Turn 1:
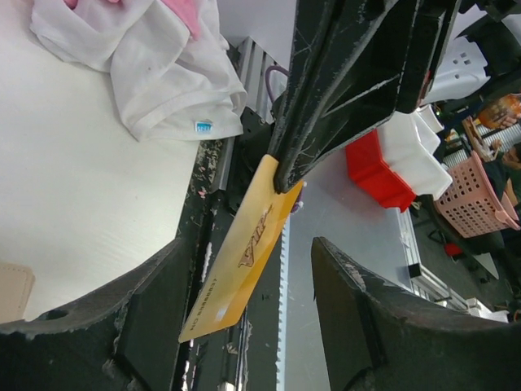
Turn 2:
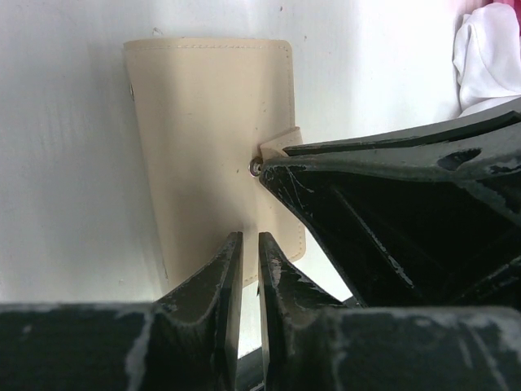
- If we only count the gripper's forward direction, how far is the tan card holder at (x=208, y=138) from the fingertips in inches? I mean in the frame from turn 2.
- approx. 0.8 inches
